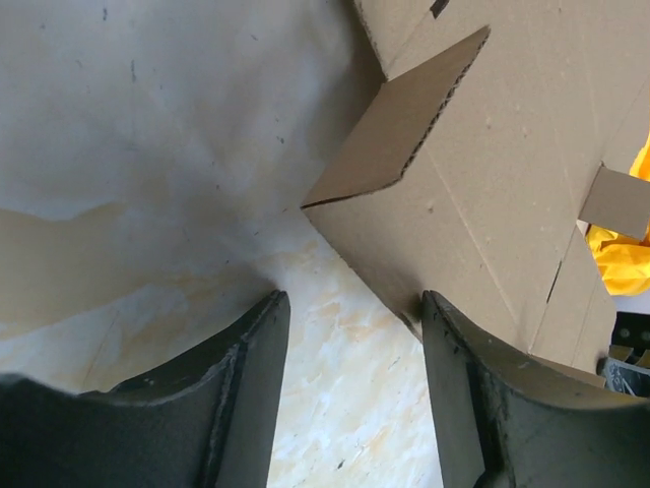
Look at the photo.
(1) Check whether the distance from the camera to the point at 95,211 exceeds 0.23 metres.
A. Yes B. No
Solution: B
(2) Check whether the distance from the camera to the point at 343,29 exceeds 0.26 metres.
A. Yes B. No
Solution: B
(3) Check whether the distance from the camera to the point at 251,133 exceeds 0.06 metres.
A. Yes B. No
Solution: A
(4) Check whether the distance from the camera to the point at 260,241 exceeds 0.28 metres.
A. Yes B. No
Solution: B
(5) Check whether the distance from the camera to the point at 178,81 exceeds 0.05 metres.
A. Yes B. No
Solution: A
(6) Check whether the distance from the camera to the point at 21,24 exceeds 0.14 metres.
A. No B. Yes
Solution: A
(7) is the camera less than 0.1 metres away from the point at 442,174
A. Yes B. No
Solution: B
